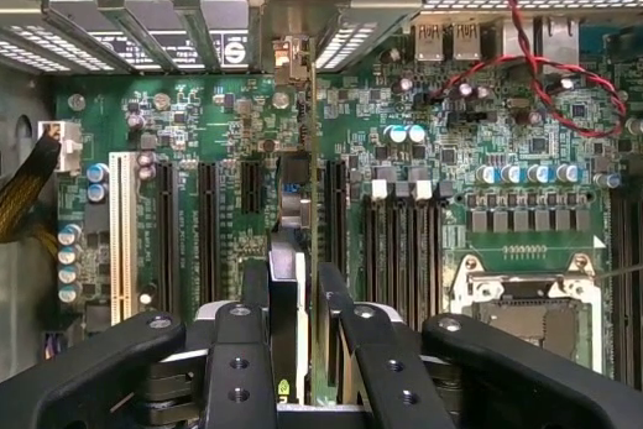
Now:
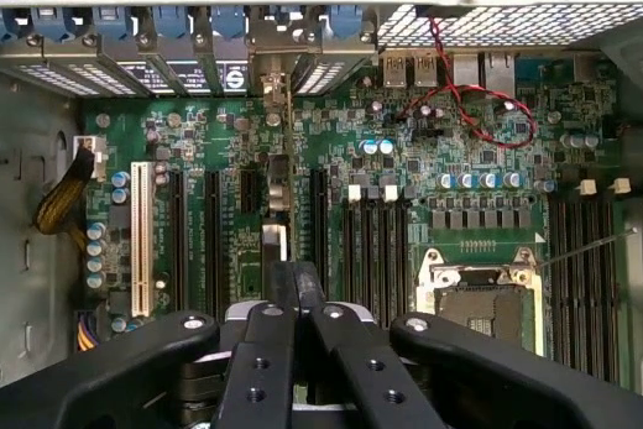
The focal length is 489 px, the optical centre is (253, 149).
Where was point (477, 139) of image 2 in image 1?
[526, 124]
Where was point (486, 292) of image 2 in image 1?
[535, 307]
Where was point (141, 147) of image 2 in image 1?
[122, 135]
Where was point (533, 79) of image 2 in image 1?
[594, 52]
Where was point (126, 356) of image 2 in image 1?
on the gripper
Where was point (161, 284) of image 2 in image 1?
[146, 298]
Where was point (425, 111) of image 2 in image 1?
[466, 91]
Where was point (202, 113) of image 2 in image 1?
[195, 93]
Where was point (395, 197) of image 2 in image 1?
[428, 194]
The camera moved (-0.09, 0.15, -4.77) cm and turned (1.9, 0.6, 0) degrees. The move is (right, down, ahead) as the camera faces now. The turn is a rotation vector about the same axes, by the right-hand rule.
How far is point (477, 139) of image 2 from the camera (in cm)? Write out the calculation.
Same point in image 1: (526, 124)
Lens distortion: small
With the camera's turn undone = (526, 124) rotated by (-1.9, -0.6, 0) degrees = (519, 140)
Parallax in x = 519 - 477 = 42 px
Pixels from centre = 519 - 253 = 266 px
Depth = (focal length * move right - pixels from centre * move ahead) / parallax = (489 * (-0.09) - 266 * (-4.77)) / 42 = (-44.01 - (-1268.82)) / 42 = 1224.81 / 42 = 29.2 cm
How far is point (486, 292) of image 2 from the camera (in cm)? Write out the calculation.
Same point in image 1: (535, 307)
Lens distortion: small
With the camera's turn undone = (535, 307) rotated by (-1.9, -0.6, 0) degrees = (531, 324)
Parallax in x = 531 - 486 = 45 px
Pixels from centre = 531 - 253 = 278 px
Depth = (focal length * move right - pixels from centre * move ahead) / parallax = (489 * (-0.09) - 278 * (-4.77)) / 45 = (-44.01 - (-1326.06)) / 45 = 1282.05 / 45 = 28.5 cm
